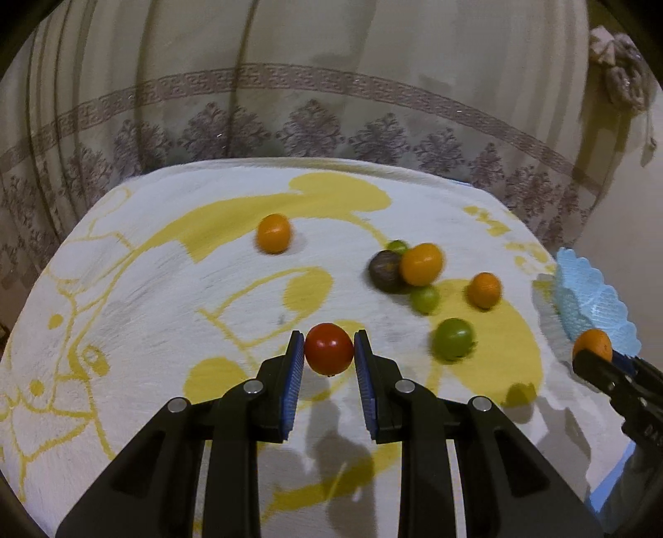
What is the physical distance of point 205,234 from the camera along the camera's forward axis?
0.823 feet

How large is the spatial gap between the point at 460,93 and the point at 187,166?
58.0cm

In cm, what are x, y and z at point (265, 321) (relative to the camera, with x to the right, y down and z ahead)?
(-5.1, 4.0, 19.9)

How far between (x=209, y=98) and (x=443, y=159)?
538 millimetres

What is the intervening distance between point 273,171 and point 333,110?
187mm

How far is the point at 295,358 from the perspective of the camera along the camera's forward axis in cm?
10.0

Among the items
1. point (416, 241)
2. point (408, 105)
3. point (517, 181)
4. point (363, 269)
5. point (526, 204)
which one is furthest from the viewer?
point (526, 204)

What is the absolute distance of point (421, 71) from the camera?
371 mm

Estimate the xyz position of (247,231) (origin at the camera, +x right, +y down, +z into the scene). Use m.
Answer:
(-0.091, -0.046, 0.273)

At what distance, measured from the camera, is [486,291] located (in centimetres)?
22.4

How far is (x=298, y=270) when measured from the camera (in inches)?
9.70

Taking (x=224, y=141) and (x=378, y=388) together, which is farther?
(x=224, y=141)

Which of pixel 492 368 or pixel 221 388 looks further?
pixel 492 368

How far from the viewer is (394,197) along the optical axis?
38.9cm

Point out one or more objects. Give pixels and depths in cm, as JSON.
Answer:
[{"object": "patterned curtain", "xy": [290, 104], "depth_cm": 39.9}, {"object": "red tomato", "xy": [328, 349], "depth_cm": 11.1}, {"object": "oval orange fruit", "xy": [421, 264], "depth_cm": 20.5}, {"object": "dark fruit", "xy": [384, 271], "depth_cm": 23.1}]

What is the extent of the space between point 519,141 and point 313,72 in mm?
526

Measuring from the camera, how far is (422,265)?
20.5cm

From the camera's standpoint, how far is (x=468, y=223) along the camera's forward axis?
0.351 meters
